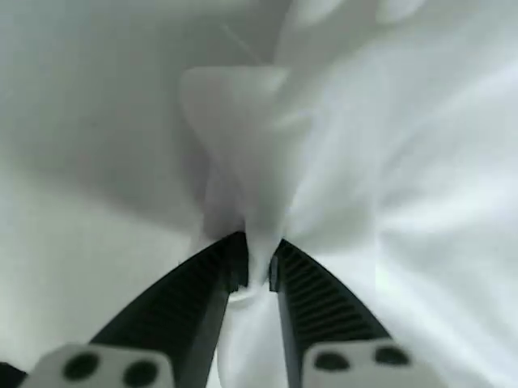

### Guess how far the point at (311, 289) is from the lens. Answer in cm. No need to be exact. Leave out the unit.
10

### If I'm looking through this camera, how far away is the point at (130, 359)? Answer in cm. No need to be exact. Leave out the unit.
7

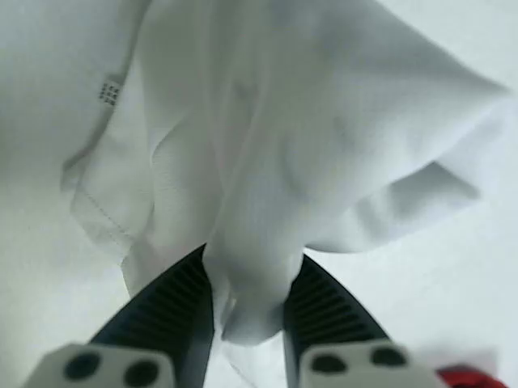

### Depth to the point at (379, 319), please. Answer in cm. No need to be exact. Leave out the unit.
26

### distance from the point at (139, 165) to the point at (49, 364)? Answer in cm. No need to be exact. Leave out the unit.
12

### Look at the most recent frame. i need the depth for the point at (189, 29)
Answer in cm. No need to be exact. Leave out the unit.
16

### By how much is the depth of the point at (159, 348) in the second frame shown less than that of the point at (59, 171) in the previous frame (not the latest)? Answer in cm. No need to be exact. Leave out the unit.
3

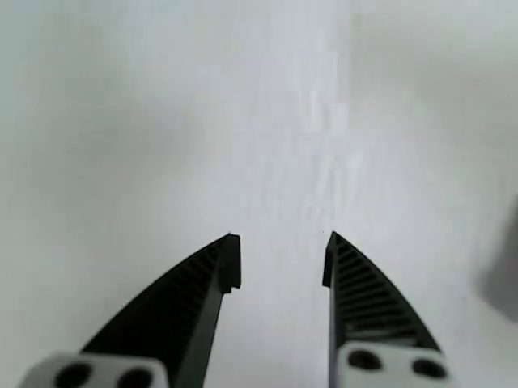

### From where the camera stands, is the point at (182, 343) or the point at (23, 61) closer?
point at (182, 343)

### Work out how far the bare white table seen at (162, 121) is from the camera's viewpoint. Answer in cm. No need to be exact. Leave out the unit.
25

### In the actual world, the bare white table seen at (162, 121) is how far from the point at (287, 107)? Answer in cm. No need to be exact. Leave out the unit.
8

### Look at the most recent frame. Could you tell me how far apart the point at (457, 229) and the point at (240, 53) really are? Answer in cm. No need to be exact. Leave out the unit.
17

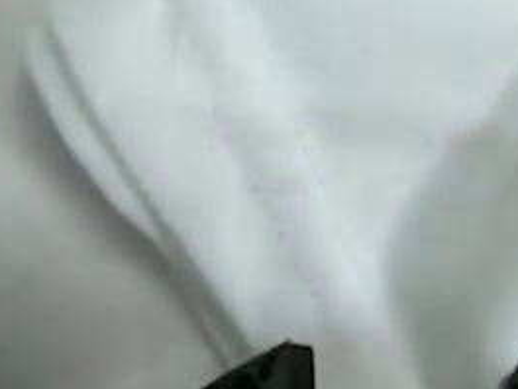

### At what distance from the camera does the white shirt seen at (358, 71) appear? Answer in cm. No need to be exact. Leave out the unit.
13

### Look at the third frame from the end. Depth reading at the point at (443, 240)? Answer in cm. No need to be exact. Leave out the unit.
24

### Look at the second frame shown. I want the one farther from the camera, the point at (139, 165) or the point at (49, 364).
point at (139, 165)

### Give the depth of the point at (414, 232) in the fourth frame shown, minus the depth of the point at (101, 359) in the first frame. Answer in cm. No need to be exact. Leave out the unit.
7

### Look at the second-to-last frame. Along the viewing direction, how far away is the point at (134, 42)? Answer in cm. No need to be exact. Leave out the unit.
24

